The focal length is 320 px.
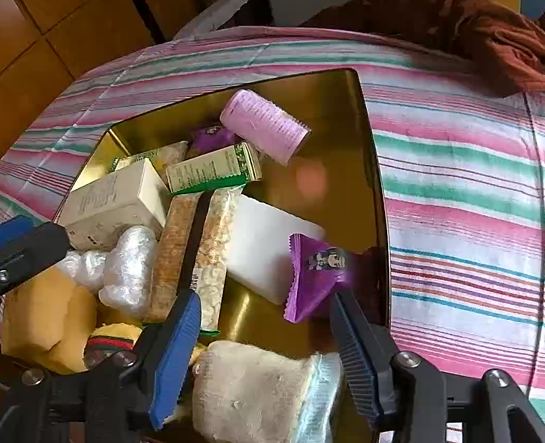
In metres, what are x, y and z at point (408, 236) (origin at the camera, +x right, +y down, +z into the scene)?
(0.092, 0.011, 0.205)

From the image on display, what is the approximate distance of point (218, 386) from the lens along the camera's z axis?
0.132 metres

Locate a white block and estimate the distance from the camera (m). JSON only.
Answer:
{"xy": [266, 253], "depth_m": 0.205}

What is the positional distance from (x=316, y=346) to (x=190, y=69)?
1.458 ft

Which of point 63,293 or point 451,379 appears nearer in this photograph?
point 451,379

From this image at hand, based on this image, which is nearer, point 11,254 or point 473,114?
point 11,254

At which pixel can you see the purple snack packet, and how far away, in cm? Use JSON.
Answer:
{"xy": [316, 269], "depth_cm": 16.8}

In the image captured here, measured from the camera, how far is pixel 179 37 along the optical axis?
63.4 cm

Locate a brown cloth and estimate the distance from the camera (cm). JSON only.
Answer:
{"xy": [508, 38], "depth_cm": 22.8}

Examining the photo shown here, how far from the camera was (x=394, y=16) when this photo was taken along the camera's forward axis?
335 millimetres

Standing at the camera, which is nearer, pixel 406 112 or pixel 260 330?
pixel 260 330

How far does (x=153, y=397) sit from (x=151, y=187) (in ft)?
0.679

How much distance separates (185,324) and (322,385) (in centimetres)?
6.9

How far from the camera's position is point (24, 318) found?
166mm

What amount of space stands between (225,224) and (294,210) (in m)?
0.063

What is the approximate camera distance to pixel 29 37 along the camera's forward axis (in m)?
0.628

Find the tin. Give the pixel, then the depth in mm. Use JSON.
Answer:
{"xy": [371, 159], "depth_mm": 191}

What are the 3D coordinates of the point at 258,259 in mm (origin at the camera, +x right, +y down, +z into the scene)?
(-9, 24, 203)

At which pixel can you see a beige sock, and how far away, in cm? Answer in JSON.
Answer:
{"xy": [261, 400], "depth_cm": 12.4}

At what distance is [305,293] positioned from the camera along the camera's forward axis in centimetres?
16.4

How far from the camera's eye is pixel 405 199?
222 mm

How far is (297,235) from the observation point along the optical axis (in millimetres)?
191
